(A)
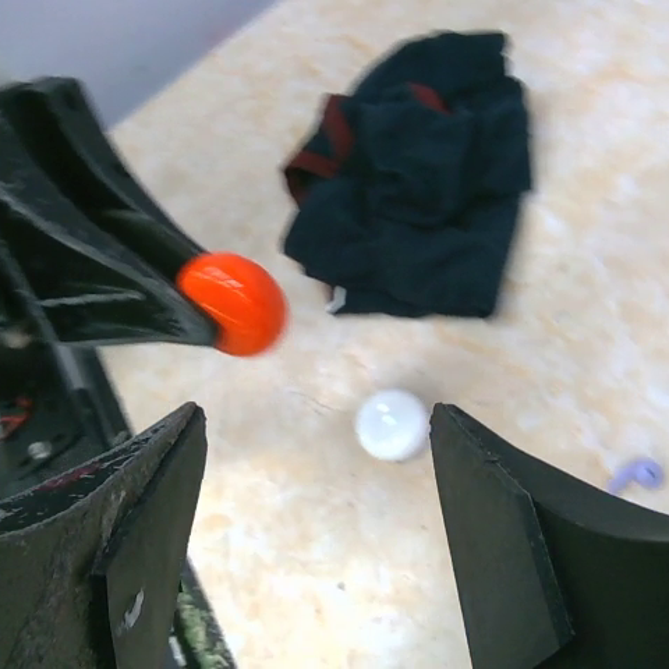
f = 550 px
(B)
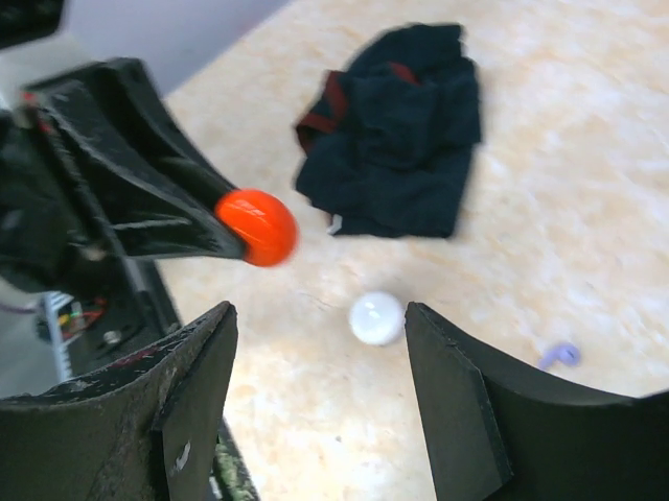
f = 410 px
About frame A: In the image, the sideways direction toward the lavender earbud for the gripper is right.
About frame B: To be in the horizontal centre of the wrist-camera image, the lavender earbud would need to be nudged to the left.
